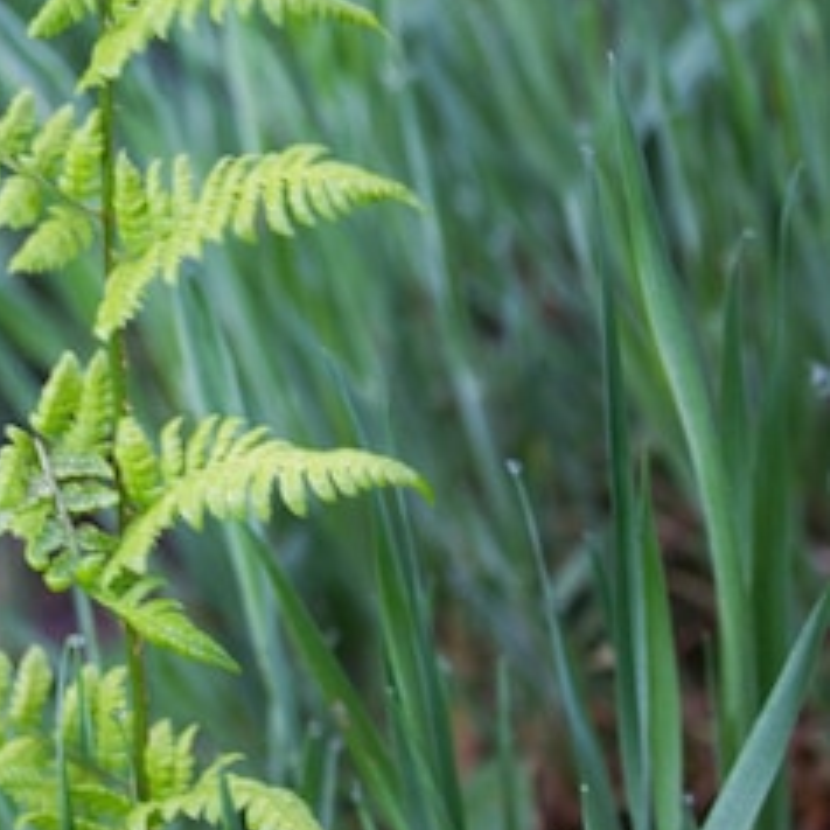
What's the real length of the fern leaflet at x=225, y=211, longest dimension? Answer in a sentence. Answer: The estimated length of the fern leaflet at x=225, y=211 is 0.058 m.
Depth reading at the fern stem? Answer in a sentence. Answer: The fern stem lies at roughly 0.775 m from the camera.
